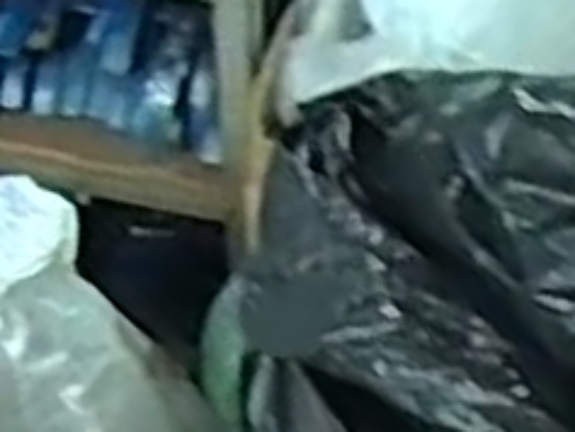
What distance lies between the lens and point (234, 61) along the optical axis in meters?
1.609

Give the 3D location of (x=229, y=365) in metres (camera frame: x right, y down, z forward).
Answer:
(-0.056, 0.143, 1.582)

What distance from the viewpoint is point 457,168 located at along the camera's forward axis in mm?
1070

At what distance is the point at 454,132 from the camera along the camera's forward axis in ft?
3.584

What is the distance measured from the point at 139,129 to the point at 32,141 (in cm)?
13.9

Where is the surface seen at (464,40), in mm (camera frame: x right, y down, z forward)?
(157, -158, 1504)

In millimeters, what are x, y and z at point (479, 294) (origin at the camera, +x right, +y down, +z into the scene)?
(114, 48, 1020)

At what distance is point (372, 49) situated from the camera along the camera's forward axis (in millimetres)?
1519

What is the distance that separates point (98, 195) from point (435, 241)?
33.62 inches

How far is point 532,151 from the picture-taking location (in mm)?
1013

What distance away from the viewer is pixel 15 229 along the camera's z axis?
1.546m

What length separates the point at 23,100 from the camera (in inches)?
72.50

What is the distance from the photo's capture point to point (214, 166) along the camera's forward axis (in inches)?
67.42

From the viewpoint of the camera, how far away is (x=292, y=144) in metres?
1.260
